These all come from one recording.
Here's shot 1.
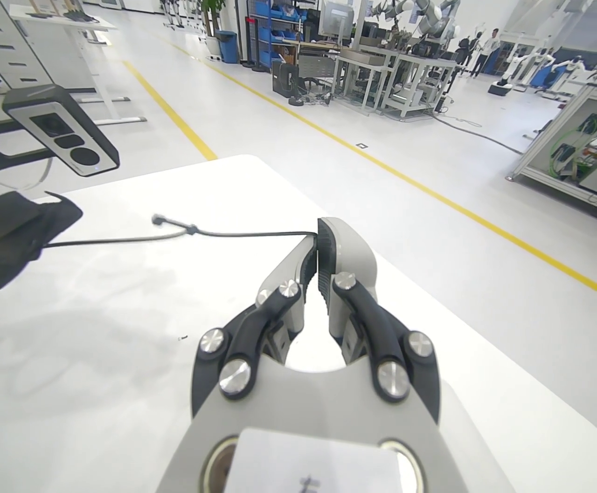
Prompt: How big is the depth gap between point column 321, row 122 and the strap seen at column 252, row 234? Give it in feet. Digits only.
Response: 8

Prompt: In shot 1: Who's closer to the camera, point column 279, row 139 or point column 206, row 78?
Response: point column 279, row 139

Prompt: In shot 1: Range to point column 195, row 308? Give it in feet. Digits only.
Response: 1

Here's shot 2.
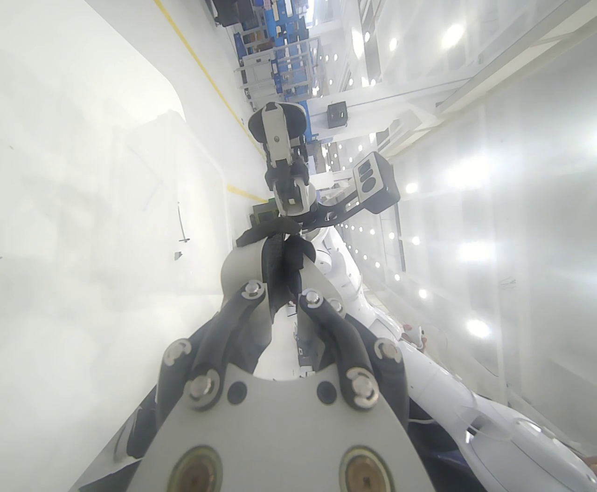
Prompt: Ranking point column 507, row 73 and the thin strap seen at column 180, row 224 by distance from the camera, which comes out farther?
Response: point column 507, row 73

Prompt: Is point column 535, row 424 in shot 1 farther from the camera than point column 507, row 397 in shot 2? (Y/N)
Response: N

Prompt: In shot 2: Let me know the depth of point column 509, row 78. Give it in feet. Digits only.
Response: 14

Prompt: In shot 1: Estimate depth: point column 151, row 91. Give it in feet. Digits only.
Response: 9

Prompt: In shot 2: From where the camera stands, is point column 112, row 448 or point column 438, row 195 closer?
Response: point column 112, row 448

